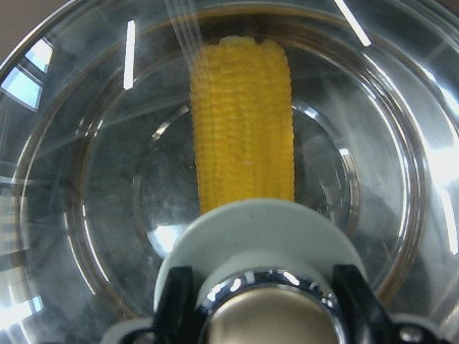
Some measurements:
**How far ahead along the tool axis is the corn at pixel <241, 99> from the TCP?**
66 mm

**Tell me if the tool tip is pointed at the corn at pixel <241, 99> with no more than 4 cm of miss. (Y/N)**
N

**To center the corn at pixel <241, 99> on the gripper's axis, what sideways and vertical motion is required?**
left by 6 mm and up by 61 mm

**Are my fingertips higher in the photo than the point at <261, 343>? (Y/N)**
Y

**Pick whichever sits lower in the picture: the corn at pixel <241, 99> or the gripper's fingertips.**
the gripper's fingertips

